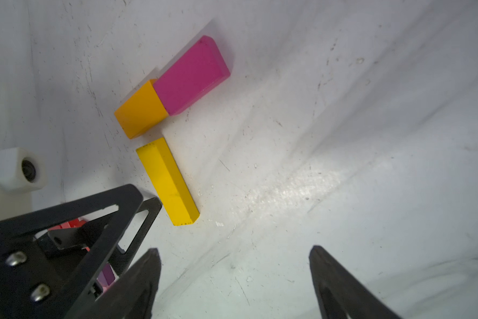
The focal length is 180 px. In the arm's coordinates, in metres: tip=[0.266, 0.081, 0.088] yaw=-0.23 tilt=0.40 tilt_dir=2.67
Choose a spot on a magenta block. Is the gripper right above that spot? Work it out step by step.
Magenta block: pixel (199, 70)
Spot straight below the gripper: (267, 184)
Error right in the picture ≈ -0.052 m
Error up in the picture ≈ 0.087 m
Picture right, in the arm's axes = (cos(yaw), sin(yaw)) = (cos(-0.23), sin(-0.23)) = (0.974, -0.228)
Picture up, in the arm's axes = (-sin(yaw), cos(yaw)) = (0.228, 0.974)
Move = error right · picture right + error up · picture up = -0.052 · (0.974, -0.228) + 0.087 · (0.228, 0.974) = (-0.031, 0.097) m
New position = tip + move = (0.266, 0.081) + (-0.031, 0.097) = (0.235, 0.178) m
Length of the move = √((-0.031)² + 0.097²) = 0.102 m
Lined up (within 0.02 m)? 0.102 ≥ 0.02, so no
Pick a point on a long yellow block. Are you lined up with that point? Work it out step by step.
Long yellow block: pixel (154, 153)
Spot straight below the gripper: (267, 184)
Error right in the picture ≈ -0.109 m
Error up in the picture ≈ 0.019 m
Picture right, in the arm's axes = (cos(yaw), sin(yaw)) = (cos(-0.23), sin(-0.23)) = (0.974, -0.228)
Picture up, in the arm's axes = (-sin(yaw), cos(yaw)) = (0.228, 0.974)
Move = error right · picture right + error up · picture up = -0.109 · (0.974, -0.228) + 0.019 · (0.228, 0.974) = (-0.102, 0.043) m
New position = tip + move = (0.266, 0.081) + (-0.102, 0.043) = (0.164, 0.124) m
Length of the move = √((-0.102)² + 0.043²) = 0.111 m
Lined up (within 0.02 m)? 0.111 ≥ 0.02, so no
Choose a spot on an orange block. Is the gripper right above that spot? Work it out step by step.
Orange block: pixel (142, 112)
Spot straight below the gripper: (267, 184)
Error right in the picture ≈ -0.115 m
Error up in the picture ≈ 0.055 m
Picture right, in the arm's axes = (cos(yaw), sin(yaw)) = (cos(-0.23), sin(-0.23)) = (0.974, -0.228)
Picture up, in the arm's axes = (-sin(yaw), cos(yaw)) = (0.228, 0.974)
Move = error right · picture right + error up · picture up = -0.115 · (0.974, -0.228) + 0.055 · (0.228, 0.974) = (-0.099, 0.080) m
New position = tip + move = (0.266, 0.081) + (-0.099, 0.080) = (0.167, 0.161) m
Length of the move = √((-0.099)² + 0.080²) = 0.127 m
Lined up (within 0.02 m)? 0.127 ≥ 0.02, so no
